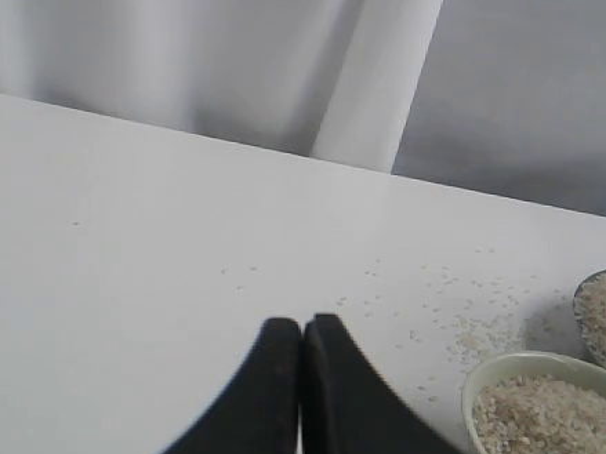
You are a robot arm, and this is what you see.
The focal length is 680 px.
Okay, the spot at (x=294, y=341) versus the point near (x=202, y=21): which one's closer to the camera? The spot at (x=294, y=341)
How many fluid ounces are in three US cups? Three US cups equal 24 US fluid ounces.
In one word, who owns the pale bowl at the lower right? I can't tell who owns it from the photo.
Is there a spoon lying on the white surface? No, there is no spoon in view.
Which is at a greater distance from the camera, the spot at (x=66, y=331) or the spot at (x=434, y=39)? The spot at (x=434, y=39)
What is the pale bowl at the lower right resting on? The white surface.
